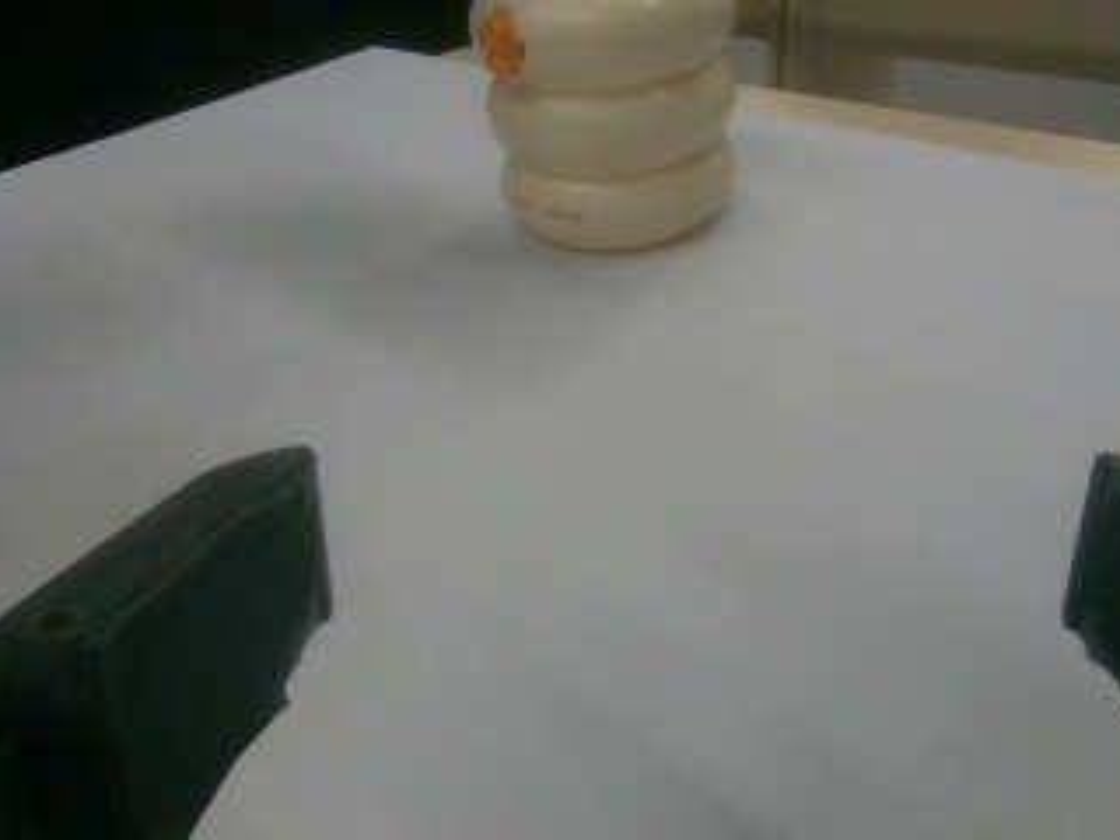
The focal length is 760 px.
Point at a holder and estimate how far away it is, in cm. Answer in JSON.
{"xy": [614, 131], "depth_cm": 28.6}
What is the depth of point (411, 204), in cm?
37.5
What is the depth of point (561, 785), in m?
0.157
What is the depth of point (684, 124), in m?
0.293
